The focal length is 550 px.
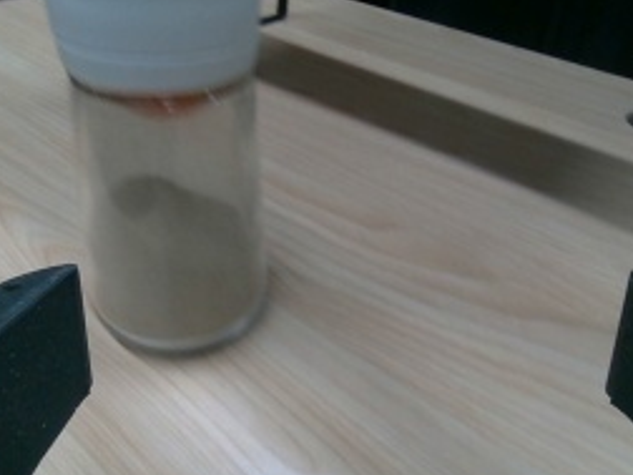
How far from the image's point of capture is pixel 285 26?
0.519 meters

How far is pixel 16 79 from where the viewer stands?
0.383 m

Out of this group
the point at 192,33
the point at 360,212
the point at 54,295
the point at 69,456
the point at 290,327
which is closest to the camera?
the point at 54,295

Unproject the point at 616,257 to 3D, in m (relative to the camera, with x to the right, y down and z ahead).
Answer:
(0.145, 0.010, 0.269)

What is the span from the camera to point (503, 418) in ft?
0.629

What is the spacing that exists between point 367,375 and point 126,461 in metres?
0.088

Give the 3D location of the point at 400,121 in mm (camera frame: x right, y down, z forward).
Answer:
(56, -77, 369)

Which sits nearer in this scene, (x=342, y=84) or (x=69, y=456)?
(x=69, y=456)

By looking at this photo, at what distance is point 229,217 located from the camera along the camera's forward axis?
0.615 feet

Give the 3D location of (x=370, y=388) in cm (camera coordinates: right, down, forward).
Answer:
(1.9, 5.4, 19.7)

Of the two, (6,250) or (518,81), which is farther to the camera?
(518,81)

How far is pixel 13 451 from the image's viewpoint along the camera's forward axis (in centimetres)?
6.8

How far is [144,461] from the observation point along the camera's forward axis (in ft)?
0.553

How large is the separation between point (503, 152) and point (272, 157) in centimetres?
14.5

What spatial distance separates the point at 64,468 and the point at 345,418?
0.091 metres

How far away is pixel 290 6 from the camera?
0.570m

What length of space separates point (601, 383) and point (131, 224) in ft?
0.589

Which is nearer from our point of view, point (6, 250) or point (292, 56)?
point (6, 250)

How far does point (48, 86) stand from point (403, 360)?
0.316 meters

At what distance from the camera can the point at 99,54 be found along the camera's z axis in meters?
0.144

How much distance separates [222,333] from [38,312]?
133 mm

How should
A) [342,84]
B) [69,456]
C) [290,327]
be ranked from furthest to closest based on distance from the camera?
1. [342,84]
2. [290,327]
3. [69,456]

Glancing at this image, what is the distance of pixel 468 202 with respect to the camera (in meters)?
0.298
